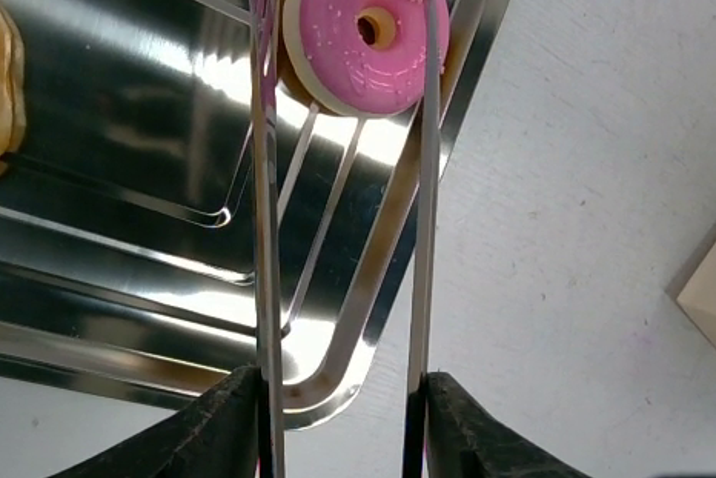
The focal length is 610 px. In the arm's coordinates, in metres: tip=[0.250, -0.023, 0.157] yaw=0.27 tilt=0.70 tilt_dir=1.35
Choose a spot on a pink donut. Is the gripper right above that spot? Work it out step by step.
Pink donut: at (363, 26)
Spot straight below the gripper: (240, 271)
Error right in the image ≈ 0.050 m
Error up in the image ≈ 0.102 m
Image right, in the arm's axes = (cos(yaw), sin(yaw)) = (cos(0.27), sin(0.27)) = (0.964, 0.267)
Image up, in the arm's axes = (-sin(yaw), cos(yaw)) = (-0.267, 0.964)
Move = error right * image right + error up * image up = 0.050 * (0.964, 0.267) + 0.102 * (-0.267, 0.964) = (0.021, 0.112) m
New position = tip + move = (0.250, -0.023) + (0.021, 0.112) = (0.271, 0.089) m
Distance to move = sqrt(0.021^2 + 0.112^2) = 0.114 m
Lined up (within 0.02 m)? 0.114 >= 0.02, so no
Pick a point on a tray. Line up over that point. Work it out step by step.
Tray: at (114, 172)
Spot straight below the gripper: (240, 271)
Error right in the image ≈ -0.050 m
Error up in the image ≈ 0.046 m
Image right, in the arm's axes = (cos(yaw), sin(yaw)) = (cos(0.27), sin(0.27)) = (0.964, 0.267)
Image up, in the arm's axes = (-sin(yaw), cos(yaw)) = (-0.267, 0.964)
Move = error right * image right + error up * image up = -0.050 * (0.964, 0.267) + 0.046 * (-0.267, 0.964) = (-0.060, 0.031) m
New position = tip + move = (0.250, -0.023) + (-0.060, 0.031) = (0.190, 0.008) m
Distance to move = sqrt((-0.060)^2 + 0.031^2) = 0.068 m
Lined up before moving (within 0.02 m)? 0.068 >= 0.02, so no
